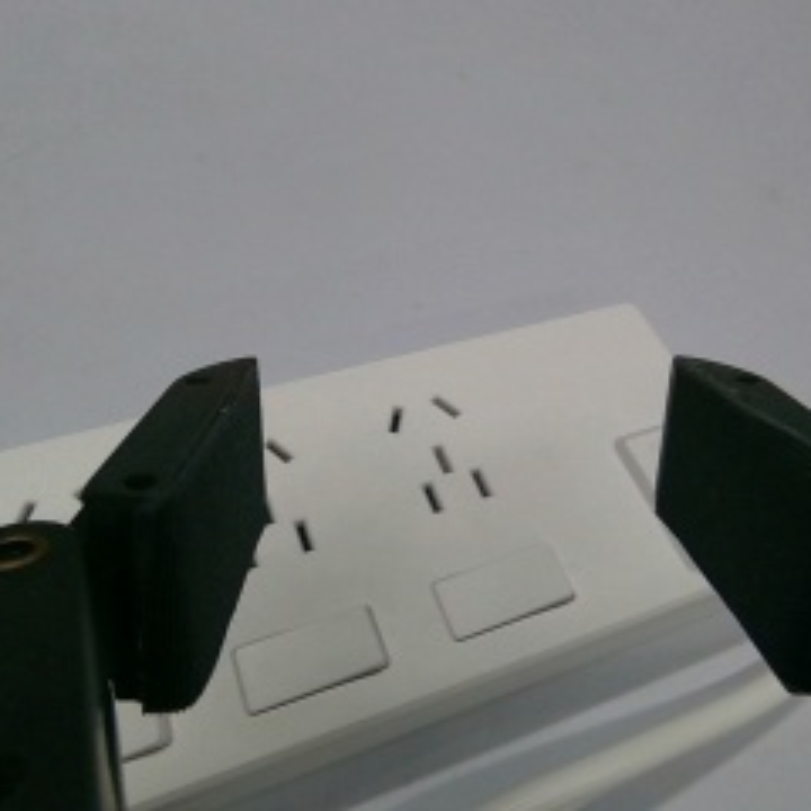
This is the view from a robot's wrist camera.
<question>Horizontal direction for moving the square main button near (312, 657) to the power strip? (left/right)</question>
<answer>right</answer>
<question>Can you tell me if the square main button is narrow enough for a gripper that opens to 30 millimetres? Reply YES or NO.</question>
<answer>YES</answer>
